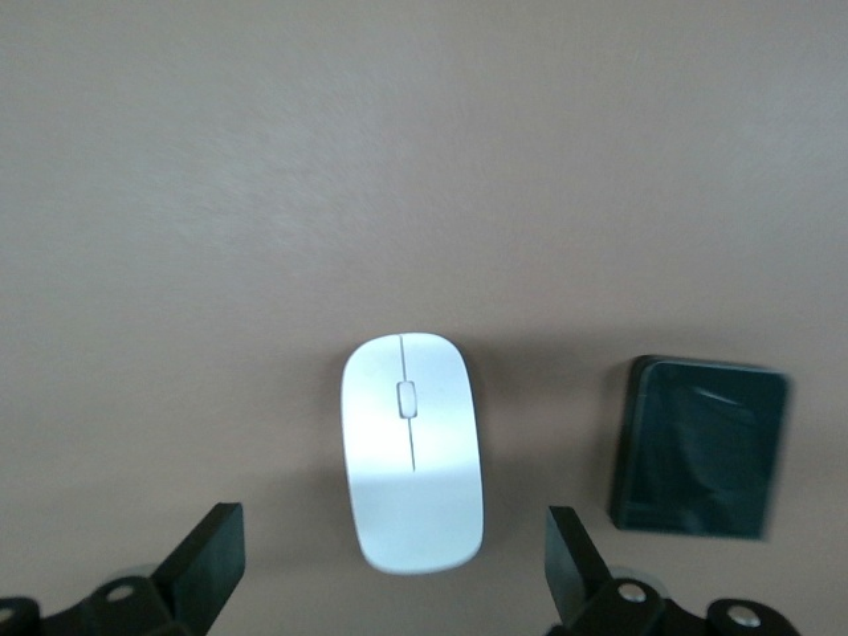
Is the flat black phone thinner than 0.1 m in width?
Yes
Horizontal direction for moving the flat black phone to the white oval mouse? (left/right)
Left
